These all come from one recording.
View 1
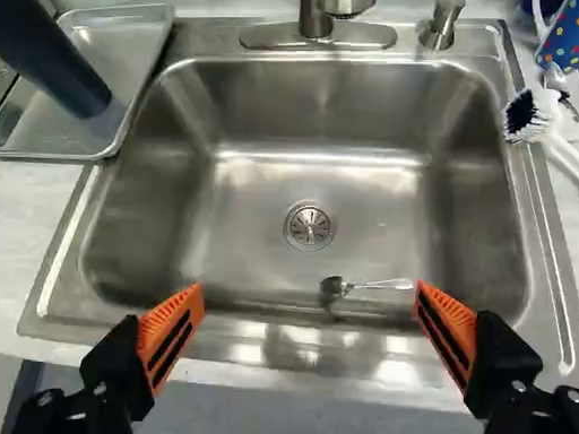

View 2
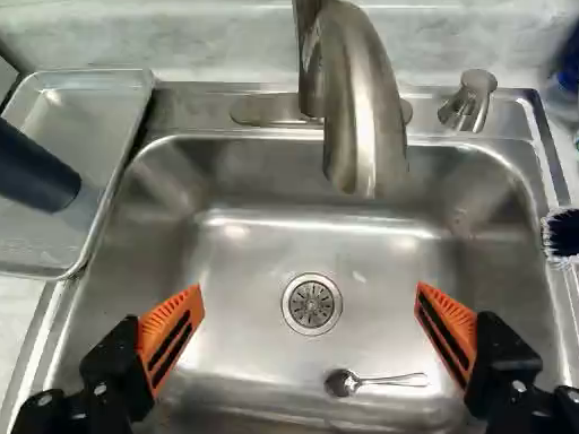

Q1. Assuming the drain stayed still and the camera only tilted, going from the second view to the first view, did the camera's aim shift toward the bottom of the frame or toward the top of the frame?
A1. toward the bottom of the frame

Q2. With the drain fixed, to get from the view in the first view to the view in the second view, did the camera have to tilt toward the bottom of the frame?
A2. no

